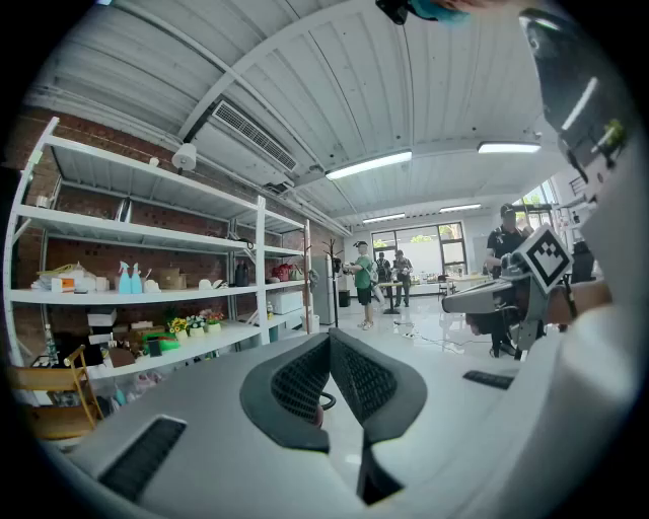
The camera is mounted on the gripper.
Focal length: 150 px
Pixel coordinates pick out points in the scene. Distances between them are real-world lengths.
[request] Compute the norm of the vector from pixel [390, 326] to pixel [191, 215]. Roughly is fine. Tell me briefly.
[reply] distance from pixel [390, 326] to pixel [191, 215] is roughly 352 centimetres
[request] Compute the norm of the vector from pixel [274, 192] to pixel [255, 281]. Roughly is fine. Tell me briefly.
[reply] distance from pixel [274, 192] to pixel [255, 281] is roughly 155 centimetres
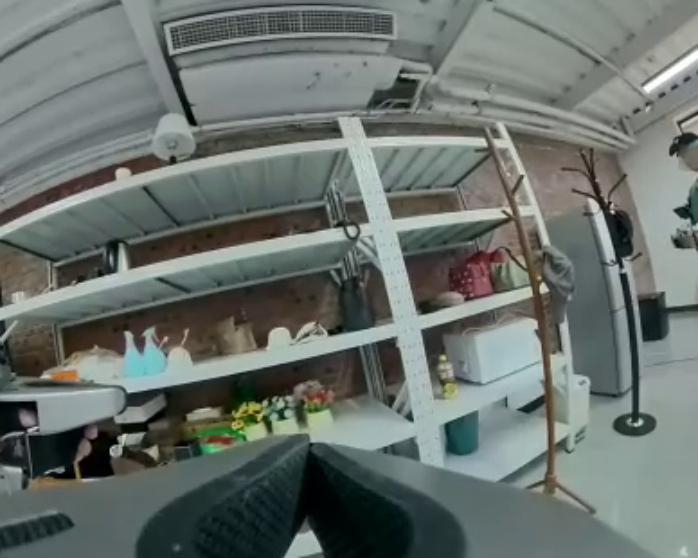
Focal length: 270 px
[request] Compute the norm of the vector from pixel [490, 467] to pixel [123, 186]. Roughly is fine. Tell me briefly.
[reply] distance from pixel [490, 467] to pixel [123, 186] is roughly 218 centimetres
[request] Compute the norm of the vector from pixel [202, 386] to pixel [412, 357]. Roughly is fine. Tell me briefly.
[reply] distance from pixel [202, 386] to pixel [412, 357] is roughly 123 centimetres
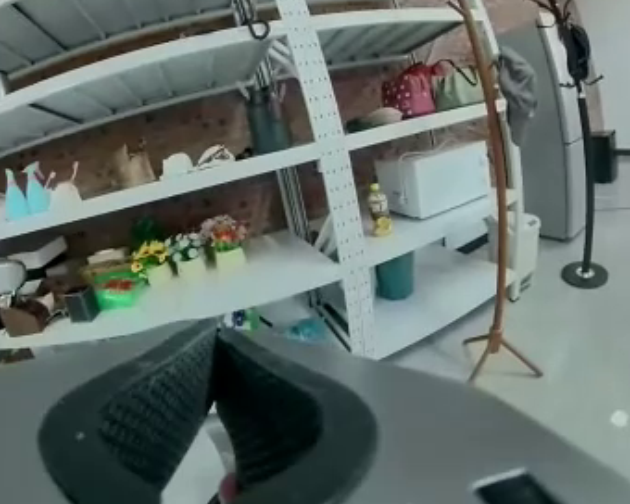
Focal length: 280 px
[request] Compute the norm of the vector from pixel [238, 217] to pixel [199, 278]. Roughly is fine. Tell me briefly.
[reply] distance from pixel [238, 217] to pixel [199, 278] is roughly 52 centimetres
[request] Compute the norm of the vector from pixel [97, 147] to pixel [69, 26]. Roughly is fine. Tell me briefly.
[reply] distance from pixel [97, 147] to pixel [69, 26] is roughly 63 centimetres
